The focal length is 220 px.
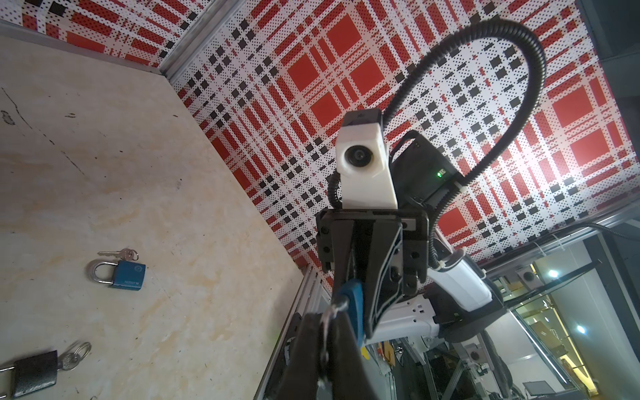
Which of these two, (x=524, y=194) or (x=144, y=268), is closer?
(x=144, y=268)

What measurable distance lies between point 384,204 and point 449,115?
0.546 meters

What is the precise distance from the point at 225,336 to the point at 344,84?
63.1 centimetres

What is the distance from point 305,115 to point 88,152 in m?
0.480

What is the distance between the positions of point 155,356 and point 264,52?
688mm

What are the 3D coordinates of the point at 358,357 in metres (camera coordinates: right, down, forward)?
(0.010, 0.046, 0.069)

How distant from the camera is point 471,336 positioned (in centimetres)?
40.7

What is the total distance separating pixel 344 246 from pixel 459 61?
63.4 centimetres

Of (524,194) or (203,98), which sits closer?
(524,194)

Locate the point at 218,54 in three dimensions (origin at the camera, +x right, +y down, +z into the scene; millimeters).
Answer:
(-317, -399, 669)

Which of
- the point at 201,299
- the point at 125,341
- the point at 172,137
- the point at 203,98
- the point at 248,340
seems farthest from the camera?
the point at 203,98

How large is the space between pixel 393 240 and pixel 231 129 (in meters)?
0.700

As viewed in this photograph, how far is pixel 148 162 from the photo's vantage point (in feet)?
1.524

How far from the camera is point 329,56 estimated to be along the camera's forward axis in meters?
0.622

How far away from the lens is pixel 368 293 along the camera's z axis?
0.467 ft

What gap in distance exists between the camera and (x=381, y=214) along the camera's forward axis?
200 mm

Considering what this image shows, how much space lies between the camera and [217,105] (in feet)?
2.332

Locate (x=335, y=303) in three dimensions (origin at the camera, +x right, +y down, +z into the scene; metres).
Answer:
(0.005, 0.050, 0.114)

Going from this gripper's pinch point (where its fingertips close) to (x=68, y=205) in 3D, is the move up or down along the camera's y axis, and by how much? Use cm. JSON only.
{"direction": "up", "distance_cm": 4.1}

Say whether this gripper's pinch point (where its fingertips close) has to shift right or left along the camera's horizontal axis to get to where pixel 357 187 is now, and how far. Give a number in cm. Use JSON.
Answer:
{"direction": "right", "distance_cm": 2.9}

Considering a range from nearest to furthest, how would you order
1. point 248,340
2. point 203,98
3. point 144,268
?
point 144,268 < point 248,340 < point 203,98

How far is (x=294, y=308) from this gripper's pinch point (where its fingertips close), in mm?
581

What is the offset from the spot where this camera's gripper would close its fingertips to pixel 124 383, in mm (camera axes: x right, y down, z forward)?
(-251, 168, 188)

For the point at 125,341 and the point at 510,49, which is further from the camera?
the point at 510,49

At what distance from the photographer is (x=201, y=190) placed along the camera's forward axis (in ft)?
1.806

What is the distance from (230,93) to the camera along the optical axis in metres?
0.694

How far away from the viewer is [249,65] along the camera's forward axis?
2.176ft
